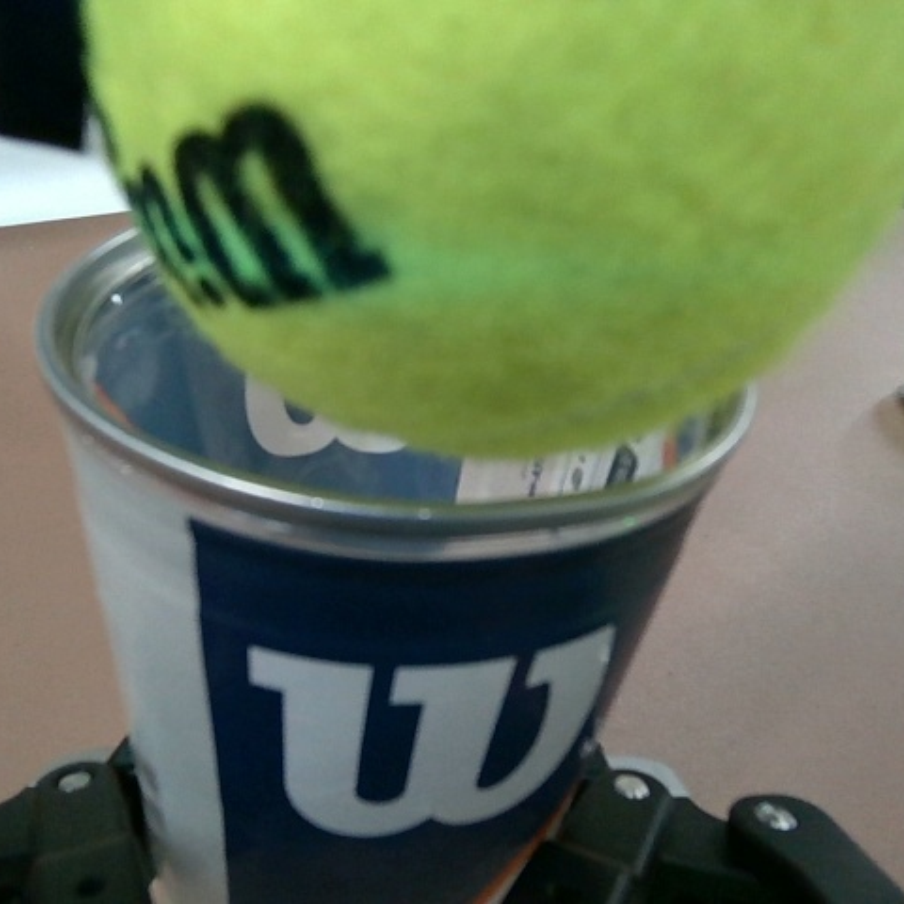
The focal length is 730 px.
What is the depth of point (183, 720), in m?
0.09
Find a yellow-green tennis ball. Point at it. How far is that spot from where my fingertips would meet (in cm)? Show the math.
Where the fingertips would meet: at (372, 736), depth ≈ 16.4 cm
Yellow-green tennis ball: at (484, 226), depth ≈ 5.6 cm
Ahead = object depth - fingertip depth = 5.6 - 16.4 = -10.8 cm
Right of the fingertips ≈ 1.5 cm
Down from the fingertips ≈ -8.0 cm
Total distance = √(ahead² + right² + down²) = √((-10.8)² + 1.5² + (-8.0)²) = 13.5 cm
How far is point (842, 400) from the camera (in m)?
0.52
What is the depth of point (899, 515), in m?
0.43
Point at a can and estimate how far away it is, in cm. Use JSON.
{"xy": [377, 639], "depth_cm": 7.0}
